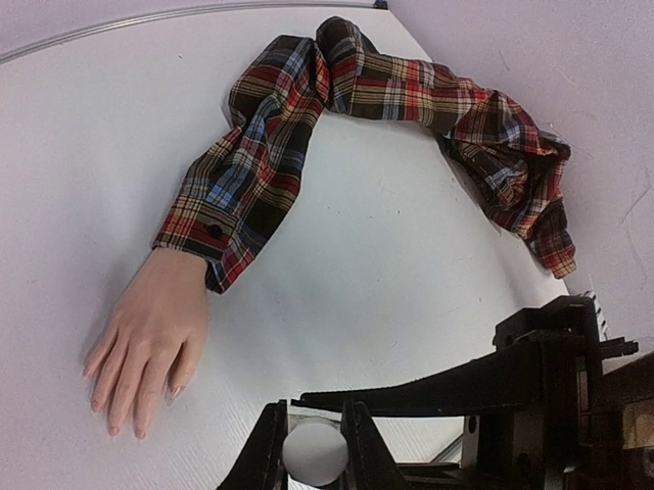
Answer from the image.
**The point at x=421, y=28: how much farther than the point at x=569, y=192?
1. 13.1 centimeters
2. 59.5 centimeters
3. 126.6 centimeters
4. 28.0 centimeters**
1. 13.1 centimeters

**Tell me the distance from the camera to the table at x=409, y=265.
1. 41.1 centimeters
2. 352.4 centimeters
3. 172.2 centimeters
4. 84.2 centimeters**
1. 41.1 centimeters

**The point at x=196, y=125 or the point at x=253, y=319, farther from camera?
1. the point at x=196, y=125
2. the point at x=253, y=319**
1. the point at x=196, y=125

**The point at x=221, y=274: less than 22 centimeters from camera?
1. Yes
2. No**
2. No

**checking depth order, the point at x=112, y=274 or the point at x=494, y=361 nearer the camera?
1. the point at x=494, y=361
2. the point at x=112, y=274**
1. the point at x=494, y=361

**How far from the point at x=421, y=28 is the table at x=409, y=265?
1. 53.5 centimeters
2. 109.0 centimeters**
1. 53.5 centimeters

